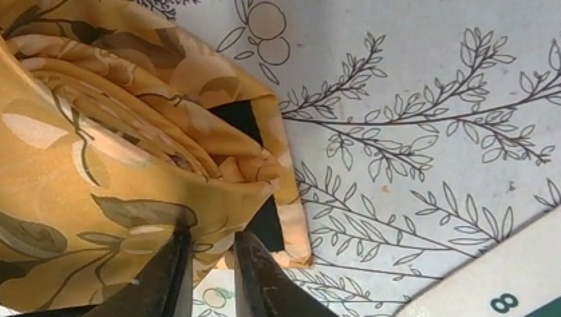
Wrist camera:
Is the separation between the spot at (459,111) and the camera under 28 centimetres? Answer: yes
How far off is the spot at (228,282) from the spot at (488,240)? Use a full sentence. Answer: Between the spot at (488,240) and the spot at (228,282), the distance is 8.0 centimetres.
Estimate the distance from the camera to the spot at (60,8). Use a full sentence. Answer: The spot at (60,8) appears at a camera distance of 14.6 centimetres.
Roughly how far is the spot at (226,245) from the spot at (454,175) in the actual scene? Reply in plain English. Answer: Straight-line distance, the spot at (226,245) to the spot at (454,175): 5.9 centimetres.
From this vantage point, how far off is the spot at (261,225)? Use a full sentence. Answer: In this image, the depth of the spot at (261,225) is roughly 16.9 centimetres.
